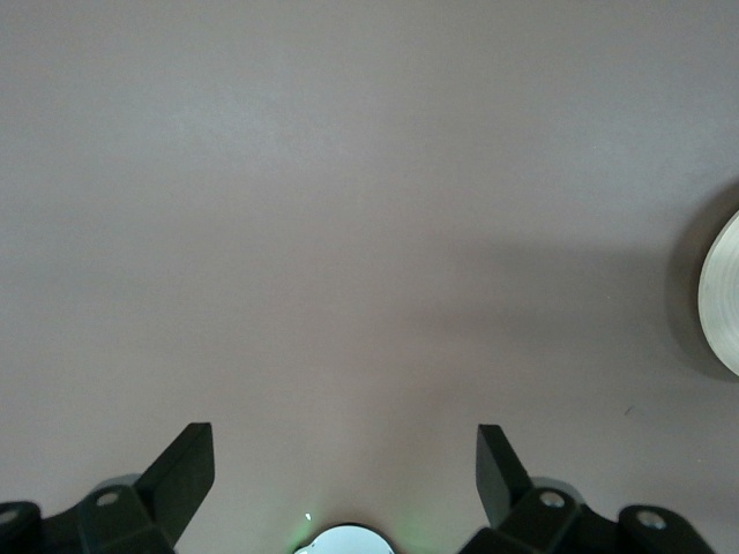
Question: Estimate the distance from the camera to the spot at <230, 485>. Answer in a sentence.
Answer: From where the picture was taken, the spot at <230, 485> is about 0.71 m away.

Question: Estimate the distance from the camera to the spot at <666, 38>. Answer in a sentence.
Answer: From where the picture was taken, the spot at <666, 38> is about 0.54 m away.

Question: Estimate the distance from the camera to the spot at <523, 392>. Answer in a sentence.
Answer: From where the picture was taken, the spot at <523, 392> is about 0.65 m away.

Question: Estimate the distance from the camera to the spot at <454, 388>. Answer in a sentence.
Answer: From where the picture was taken, the spot at <454, 388> is about 0.66 m away.

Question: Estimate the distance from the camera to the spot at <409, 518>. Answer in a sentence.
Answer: From where the picture was taken, the spot at <409, 518> is about 0.71 m away.

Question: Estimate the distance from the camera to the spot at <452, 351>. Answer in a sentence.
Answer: From where the picture was taken, the spot at <452, 351> is about 0.64 m away.

